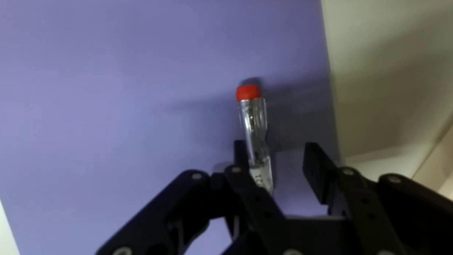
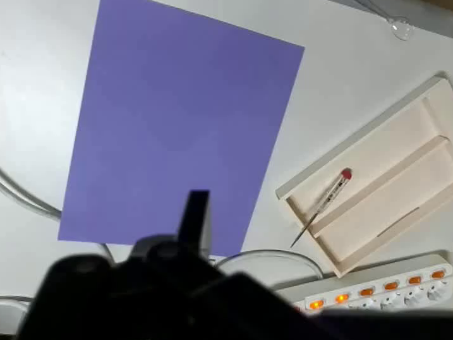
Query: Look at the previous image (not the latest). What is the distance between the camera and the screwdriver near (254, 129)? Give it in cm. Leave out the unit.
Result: 16.9
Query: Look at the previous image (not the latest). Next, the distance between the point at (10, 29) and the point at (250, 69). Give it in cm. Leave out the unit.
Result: 16.8
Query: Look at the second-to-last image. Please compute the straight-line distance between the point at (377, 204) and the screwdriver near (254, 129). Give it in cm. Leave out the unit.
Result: 8.6
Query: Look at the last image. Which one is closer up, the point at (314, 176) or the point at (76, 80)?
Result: point at (76, 80)
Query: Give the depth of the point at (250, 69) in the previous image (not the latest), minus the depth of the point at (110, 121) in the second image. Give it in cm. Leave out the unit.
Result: -42.0
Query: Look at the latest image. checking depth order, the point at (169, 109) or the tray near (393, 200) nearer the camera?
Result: point at (169, 109)
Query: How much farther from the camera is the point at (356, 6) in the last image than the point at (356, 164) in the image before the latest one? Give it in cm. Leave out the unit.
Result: 40.8
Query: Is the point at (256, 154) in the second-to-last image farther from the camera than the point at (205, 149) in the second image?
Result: Nope.
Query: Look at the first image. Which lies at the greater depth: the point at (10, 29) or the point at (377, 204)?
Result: point at (10, 29)
